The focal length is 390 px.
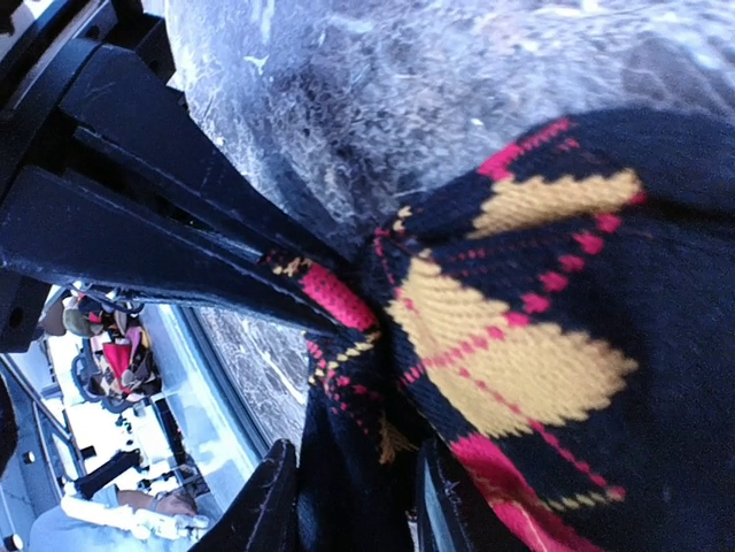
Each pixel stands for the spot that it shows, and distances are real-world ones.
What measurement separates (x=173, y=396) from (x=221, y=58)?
510 millimetres

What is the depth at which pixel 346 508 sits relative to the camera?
0.250 feet

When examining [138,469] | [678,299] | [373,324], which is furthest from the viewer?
[138,469]

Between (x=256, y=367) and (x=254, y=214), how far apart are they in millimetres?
128

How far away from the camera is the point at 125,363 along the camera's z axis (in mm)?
576

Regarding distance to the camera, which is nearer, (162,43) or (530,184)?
(530,184)

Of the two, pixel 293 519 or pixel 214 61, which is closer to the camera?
pixel 293 519

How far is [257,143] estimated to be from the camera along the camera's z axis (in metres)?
0.13

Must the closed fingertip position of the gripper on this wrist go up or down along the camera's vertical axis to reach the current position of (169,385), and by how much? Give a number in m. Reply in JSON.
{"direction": "down", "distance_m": 0.112}

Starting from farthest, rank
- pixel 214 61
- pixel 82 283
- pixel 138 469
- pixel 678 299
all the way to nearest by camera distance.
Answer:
1. pixel 138 469
2. pixel 214 61
3. pixel 82 283
4. pixel 678 299

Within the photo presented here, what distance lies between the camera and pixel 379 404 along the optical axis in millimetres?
87

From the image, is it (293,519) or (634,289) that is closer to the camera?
(634,289)

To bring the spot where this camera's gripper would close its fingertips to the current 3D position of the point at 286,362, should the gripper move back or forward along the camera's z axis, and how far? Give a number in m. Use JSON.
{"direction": "forward", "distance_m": 0.064}

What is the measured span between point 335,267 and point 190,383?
318 mm

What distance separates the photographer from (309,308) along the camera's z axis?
86 mm

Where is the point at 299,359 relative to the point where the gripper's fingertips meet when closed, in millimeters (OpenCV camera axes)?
(-22, -20, 54)

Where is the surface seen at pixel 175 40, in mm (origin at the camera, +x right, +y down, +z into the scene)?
(-100, -129, 174)

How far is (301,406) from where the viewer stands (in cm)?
15.9

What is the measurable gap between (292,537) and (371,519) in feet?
0.06

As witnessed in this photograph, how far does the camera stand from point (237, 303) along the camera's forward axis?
0.254 feet

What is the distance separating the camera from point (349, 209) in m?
0.10

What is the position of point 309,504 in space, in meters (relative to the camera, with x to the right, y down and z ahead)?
(-0.011, 0.052, 0.079)

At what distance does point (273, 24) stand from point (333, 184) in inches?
2.22

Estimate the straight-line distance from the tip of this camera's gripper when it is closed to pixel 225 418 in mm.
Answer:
205

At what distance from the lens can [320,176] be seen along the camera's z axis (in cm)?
10.4

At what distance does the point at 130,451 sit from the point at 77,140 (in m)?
1.08

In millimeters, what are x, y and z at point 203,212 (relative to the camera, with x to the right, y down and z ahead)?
(-32, -13, 77)
